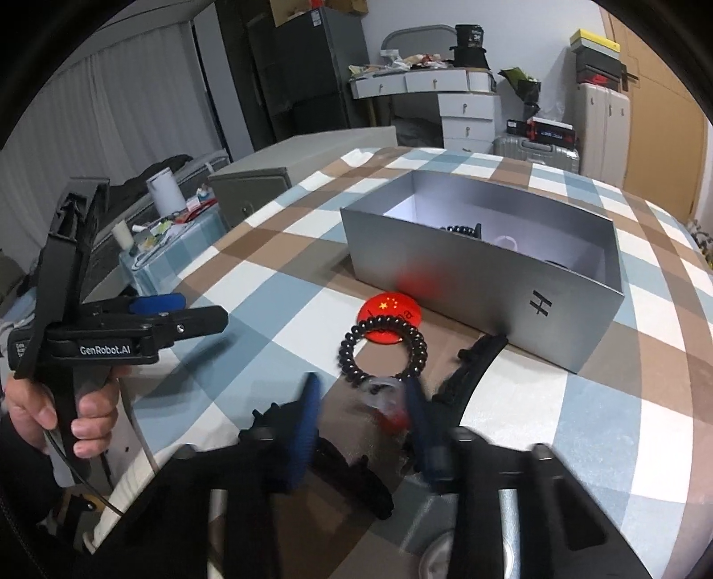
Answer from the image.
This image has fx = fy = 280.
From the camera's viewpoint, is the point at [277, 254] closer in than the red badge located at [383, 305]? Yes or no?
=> no
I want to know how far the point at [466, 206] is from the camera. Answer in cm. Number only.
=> 21.5
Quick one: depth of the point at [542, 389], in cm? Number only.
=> 12.8
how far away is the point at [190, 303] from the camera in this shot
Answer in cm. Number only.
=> 24.8
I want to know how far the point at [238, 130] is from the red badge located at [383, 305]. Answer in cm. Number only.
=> 312.5
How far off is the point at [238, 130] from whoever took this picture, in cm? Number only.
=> 225.2
